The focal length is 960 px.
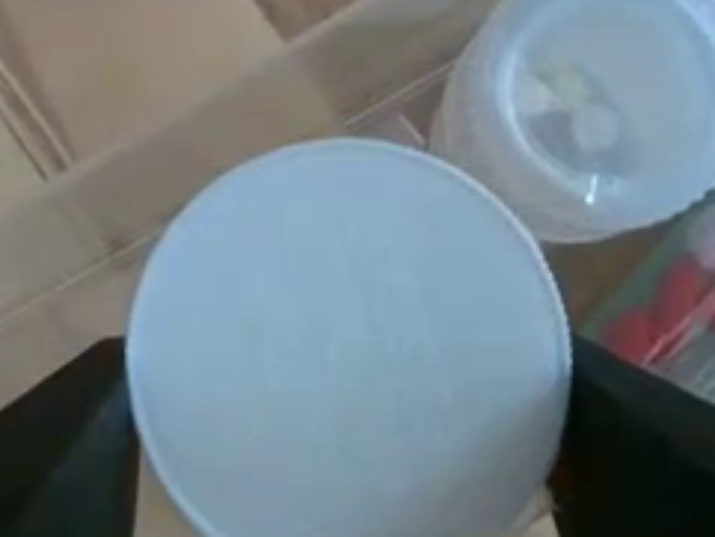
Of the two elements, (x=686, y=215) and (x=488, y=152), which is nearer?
(x=488, y=152)

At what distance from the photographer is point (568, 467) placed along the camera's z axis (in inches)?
3.84

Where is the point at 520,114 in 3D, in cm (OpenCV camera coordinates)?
(1.8, -1.7, 10.8)

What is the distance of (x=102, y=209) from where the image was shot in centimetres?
17.2

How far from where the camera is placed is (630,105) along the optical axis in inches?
4.22

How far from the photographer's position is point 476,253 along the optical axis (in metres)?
0.096

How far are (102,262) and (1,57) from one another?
0.043 metres

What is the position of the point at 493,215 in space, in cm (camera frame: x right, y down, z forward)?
(1.3, -0.5, 9.7)

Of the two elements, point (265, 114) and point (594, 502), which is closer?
point (594, 502)

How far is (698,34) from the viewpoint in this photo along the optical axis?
0.106 meters

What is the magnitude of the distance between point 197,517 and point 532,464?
0.033 m

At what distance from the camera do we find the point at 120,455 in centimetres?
9.0

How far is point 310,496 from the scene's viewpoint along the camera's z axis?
94 mm

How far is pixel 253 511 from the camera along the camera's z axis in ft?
0.308

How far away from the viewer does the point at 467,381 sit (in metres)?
0.096

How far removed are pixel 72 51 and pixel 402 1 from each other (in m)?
0.061

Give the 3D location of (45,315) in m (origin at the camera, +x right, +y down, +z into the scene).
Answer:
(-0.058, 0.009, 0.173)

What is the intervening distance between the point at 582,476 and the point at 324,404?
25mm

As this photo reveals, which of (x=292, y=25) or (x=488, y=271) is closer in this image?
(x=488, y=271)
